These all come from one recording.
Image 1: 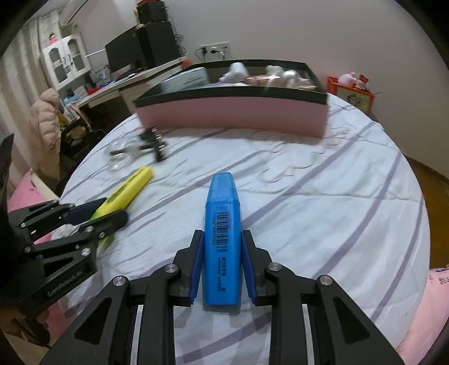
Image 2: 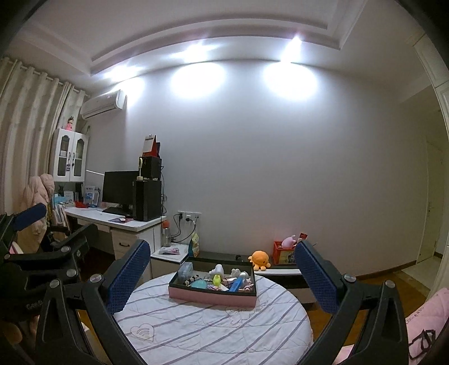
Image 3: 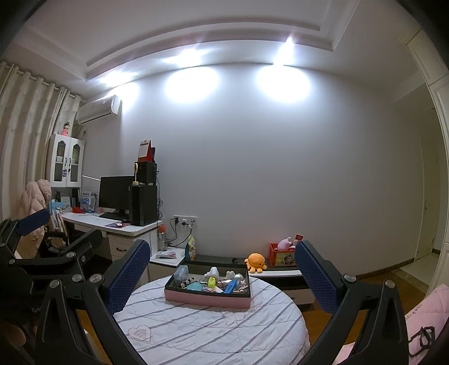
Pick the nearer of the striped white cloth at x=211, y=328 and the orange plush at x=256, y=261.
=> striped white cloth
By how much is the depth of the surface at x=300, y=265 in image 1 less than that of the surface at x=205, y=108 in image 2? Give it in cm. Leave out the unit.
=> 157
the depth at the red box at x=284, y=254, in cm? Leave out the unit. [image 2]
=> 138
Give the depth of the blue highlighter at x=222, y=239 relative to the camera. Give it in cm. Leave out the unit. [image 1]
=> 11
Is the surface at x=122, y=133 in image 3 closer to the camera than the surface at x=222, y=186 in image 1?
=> No
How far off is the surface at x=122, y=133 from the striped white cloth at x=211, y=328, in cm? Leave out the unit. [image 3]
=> 220
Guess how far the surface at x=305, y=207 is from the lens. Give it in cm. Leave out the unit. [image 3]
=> 157
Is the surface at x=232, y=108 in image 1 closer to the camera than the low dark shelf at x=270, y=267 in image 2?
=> Yes
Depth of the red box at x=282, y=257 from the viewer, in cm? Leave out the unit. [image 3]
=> 139
